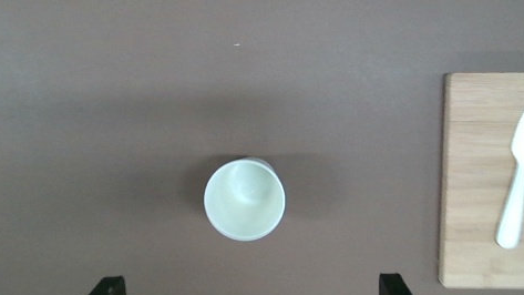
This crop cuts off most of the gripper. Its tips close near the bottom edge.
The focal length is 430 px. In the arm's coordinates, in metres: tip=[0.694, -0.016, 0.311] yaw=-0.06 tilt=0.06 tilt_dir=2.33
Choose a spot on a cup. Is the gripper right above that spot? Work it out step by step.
Cup: at (245, 195)
Spot straight below the gripper: (280, 157)
Error right in the image ≈ -0.038 m
Error up in the image ≈ -0.040 m
Image right, in the arm's axes = (cos(yaw), sin(yaw)) = (cos(-0.06), sin(-0.06)) = (0.998, -0.060)
Image up, in the arm's axes = (-sin(yaw), cos(yaw)) = (0.060, 0.998)
Move = error right * image right + error up * image up = -0.038 * (0.998, -0.060) + (-0.040) * (0.060, 0.998) = (-0.040, -0.038) m
Goal = tip + move = (0.694, -0.016) + (-0.040, -0.038) = (0.654, -0.054) m
Distance to move = sqrt((-0.040)^2 + (-0.038)^2) = 0.055 m
Lined up (within 0.02 m)? 0.055 >= 0.02, so no
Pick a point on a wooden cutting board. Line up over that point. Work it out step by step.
Wooden cutting board: at (485, 104)
Spot straight below the gripper: (280, 157)
Error right in the image ≈ 0.221 m
Error up in the image ≈ 0.056 m
Image right, in the arm's axes = (cos(yaw), sin(yaw)) = (cos(-0.06), sin(-0.06)) = (0.998, -0.060)
Image up, in the arm's axes = (-sin(yaw), cos(yaw)) = (0.060, 0.998)
Move = error right * image right + error up * image up = 0.221 * (0.998, -0.060) + 0.056 * (0.060, 0.998) = (0.224, 0.043) m
Goal = tip + move = (0.694, -0.016) + (0.224, 0.043) = (0.918, 0.027) m
Distance to move = sqrt(0.224^2 + 0.043^2) = 0.228 m
Lined up before moving (within 0.02 m)? 0.228 >= 0.02, so no
